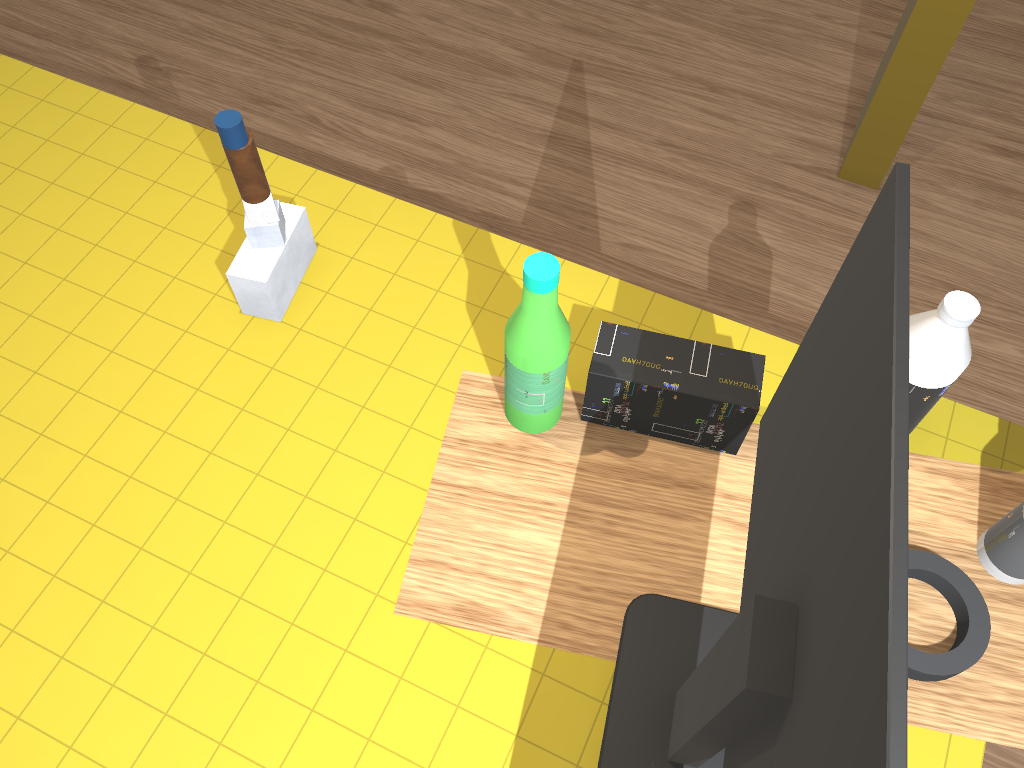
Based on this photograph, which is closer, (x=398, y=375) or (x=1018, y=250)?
(x=398, y=375)

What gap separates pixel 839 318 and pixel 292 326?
0.597m

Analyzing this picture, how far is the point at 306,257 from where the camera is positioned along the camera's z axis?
0.981 metres

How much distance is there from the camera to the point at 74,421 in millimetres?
885

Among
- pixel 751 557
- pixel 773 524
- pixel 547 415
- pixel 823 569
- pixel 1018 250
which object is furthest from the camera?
pixel 1018 250

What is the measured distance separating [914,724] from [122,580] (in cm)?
71.5

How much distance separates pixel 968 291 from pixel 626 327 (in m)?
1.405

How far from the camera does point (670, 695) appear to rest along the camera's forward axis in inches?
29.16

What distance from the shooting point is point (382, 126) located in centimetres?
216.3

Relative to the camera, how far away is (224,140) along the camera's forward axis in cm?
79.0

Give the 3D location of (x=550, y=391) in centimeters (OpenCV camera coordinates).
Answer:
(3.6, 0.7, 81.7)

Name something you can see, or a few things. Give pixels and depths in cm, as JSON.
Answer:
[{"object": "block", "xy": [273, 268], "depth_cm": 90.2}, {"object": "cap", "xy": [231, 129], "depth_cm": 77.8}]

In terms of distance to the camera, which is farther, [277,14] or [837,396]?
[277,14]

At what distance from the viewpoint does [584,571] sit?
2.649 feet

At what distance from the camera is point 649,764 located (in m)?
0.712

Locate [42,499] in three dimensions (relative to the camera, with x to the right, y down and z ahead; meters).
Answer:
(-0.456, 0.112, 0.840)

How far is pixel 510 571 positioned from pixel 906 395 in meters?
0.463

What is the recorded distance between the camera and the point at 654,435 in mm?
879
